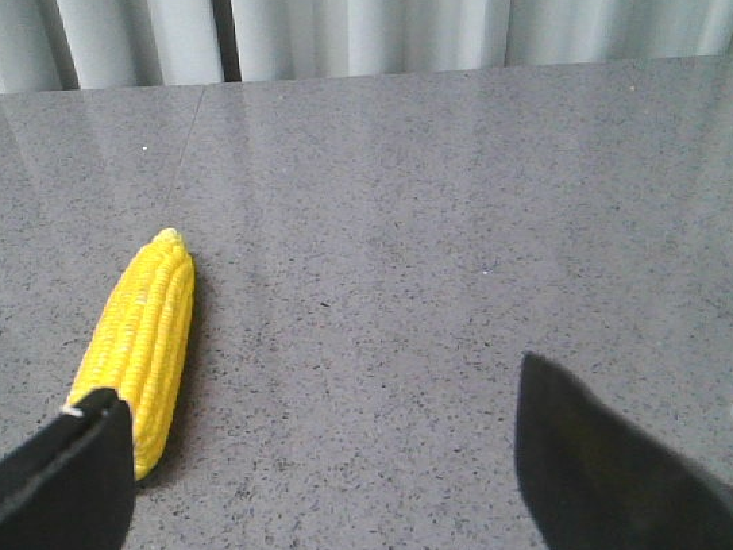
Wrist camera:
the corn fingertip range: 224 mm
